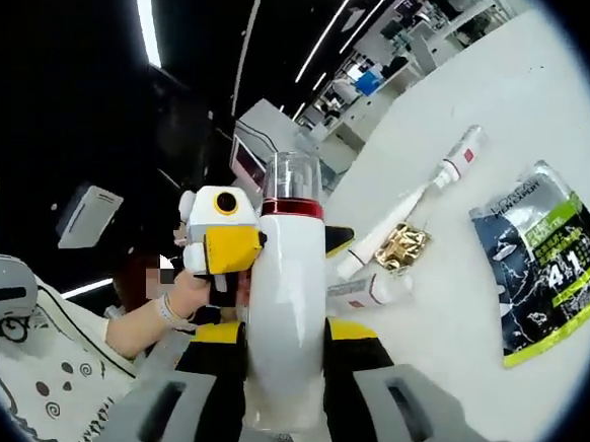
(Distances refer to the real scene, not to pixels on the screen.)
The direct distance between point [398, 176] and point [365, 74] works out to 258.9 cm.
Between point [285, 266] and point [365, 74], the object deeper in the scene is point [365, 74].
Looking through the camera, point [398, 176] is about 37.9 cm away.
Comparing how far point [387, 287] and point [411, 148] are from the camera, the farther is point [411, 148].
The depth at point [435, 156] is 30.5 cm.
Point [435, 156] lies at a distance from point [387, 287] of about 26.2 cm.
